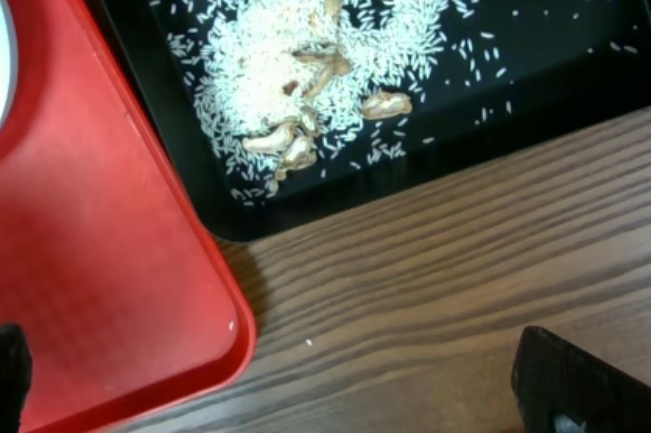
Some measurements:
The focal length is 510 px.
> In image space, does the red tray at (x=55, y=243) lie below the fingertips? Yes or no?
No
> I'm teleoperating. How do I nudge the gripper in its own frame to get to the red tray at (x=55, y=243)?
Left by 15.1 centimeters, then down by 12.5 centimeters, then forward by 22.3 centimeters
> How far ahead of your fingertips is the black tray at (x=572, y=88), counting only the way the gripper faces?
19.4 centimeters
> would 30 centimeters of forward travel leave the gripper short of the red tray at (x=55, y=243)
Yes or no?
No
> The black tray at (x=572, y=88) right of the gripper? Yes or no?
Yes
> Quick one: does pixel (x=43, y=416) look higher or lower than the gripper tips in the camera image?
Lower
